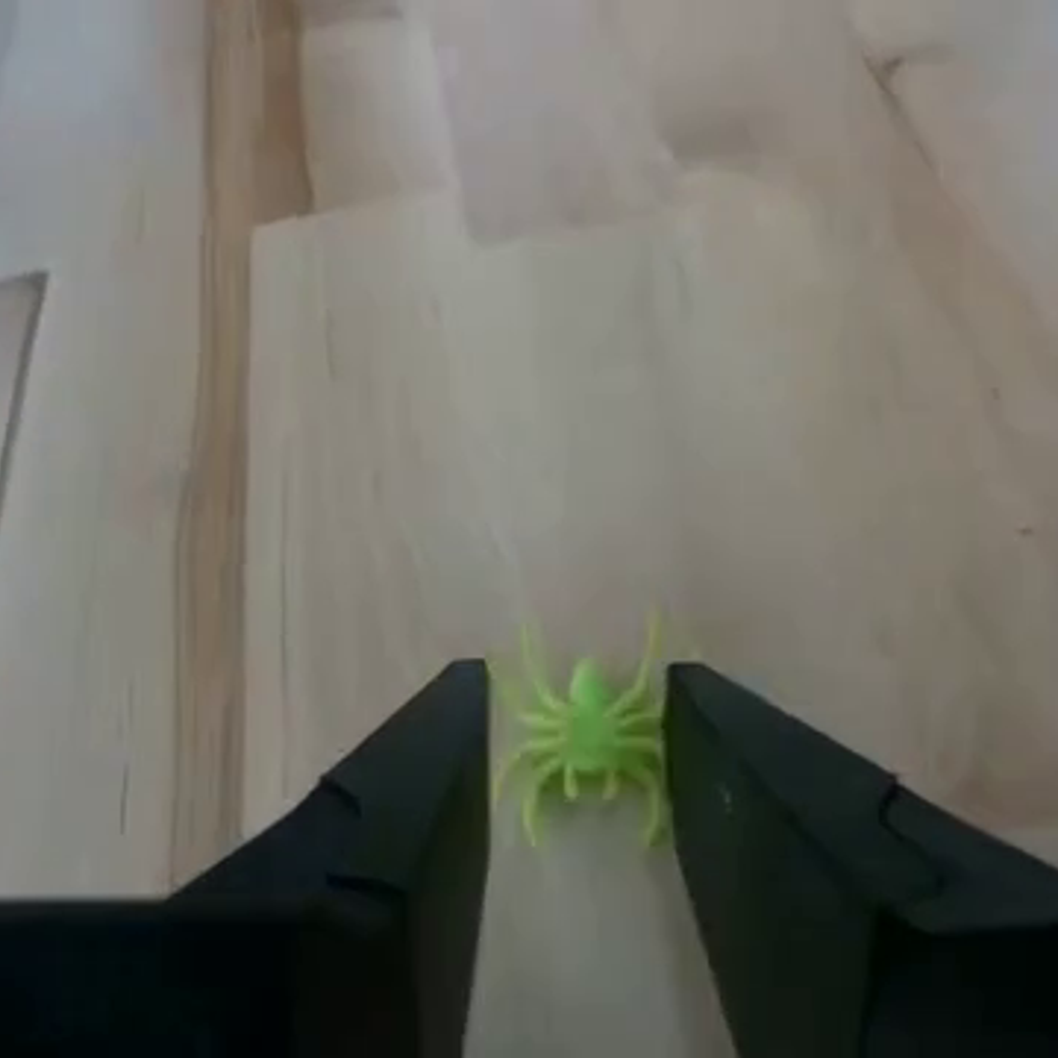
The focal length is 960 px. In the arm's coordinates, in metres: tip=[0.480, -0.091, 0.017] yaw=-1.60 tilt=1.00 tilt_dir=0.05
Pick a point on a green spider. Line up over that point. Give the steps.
Green spider: pixel (592, 739)
Where the gripper would land: (589, 760)
Error right in the image: about 0.001 m
Error up in the image: about 0.003 m
Image right, in the arm's axes = (cos(yaw), sin(yaw)) = (cos(-1.60), sin(-1.60)) = (-0.029, -1.000)
Image up, in the arm's axes = (-sin(yaw), cos(yaw)) = (1.000, -0.029)
Move = error right * image right + error up * image up = 0.001 * (-0.029, -1.000) + 0.003 * (1.000, -0.029) = (0.003, -0.001) m
Target = tip + move = (0.480, -0.091) + (0.003, -0.001) = (0.483, -0.092) m
Length of the move = sqrt(0.003^2 + (-0.001)^2) = 0.003 m
Lined up before moving (within 0.02 m)? 0.003 < 0.02, so yes
